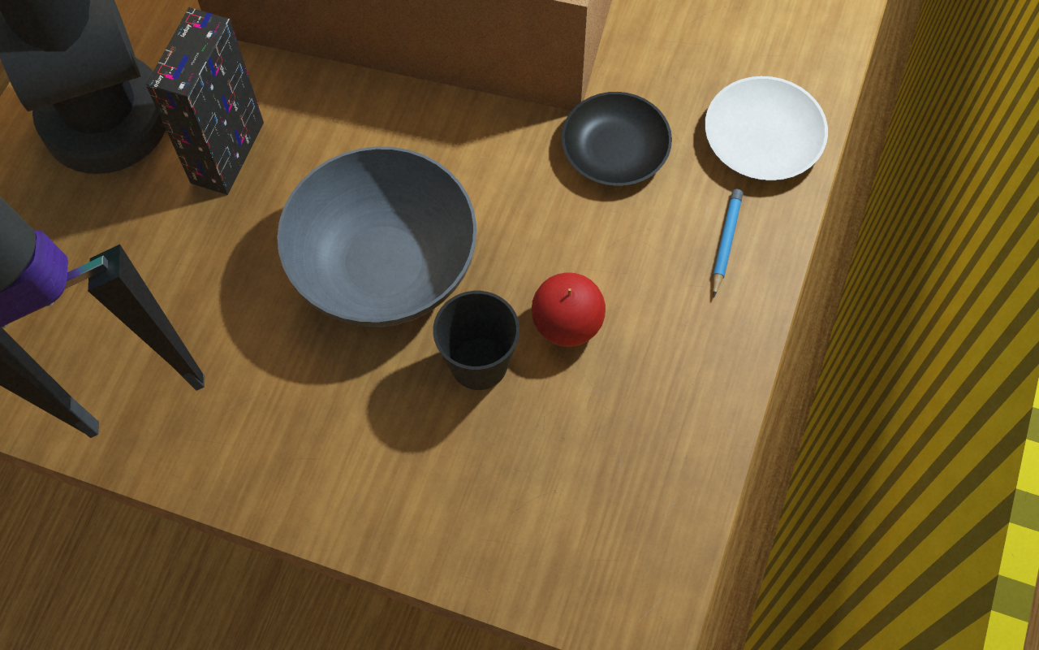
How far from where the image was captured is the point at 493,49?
1.290 metres

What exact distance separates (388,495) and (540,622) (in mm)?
176

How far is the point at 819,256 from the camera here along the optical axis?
7.644 ft

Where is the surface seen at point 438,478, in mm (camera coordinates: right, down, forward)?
(-72, 138, 1189)

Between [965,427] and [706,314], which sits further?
[706,314]

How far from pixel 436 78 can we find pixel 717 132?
0.292m

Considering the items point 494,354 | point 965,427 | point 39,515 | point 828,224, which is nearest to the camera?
point 965,427

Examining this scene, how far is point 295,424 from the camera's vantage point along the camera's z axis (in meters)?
1.211

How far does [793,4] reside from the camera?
1.404 metres

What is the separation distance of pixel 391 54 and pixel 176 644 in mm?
1125

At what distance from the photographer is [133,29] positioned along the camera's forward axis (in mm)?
1396

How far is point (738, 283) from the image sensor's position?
1268 mm

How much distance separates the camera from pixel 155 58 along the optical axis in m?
1.380

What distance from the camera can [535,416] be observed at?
121.3 cm

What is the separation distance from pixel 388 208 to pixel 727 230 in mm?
330

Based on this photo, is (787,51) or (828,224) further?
(828,224)

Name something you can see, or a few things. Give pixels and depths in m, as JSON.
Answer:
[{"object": "bowl", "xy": [766, 127], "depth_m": 1.335}]

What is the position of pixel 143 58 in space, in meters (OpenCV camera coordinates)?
(-0.392, -0.277, 1.380)
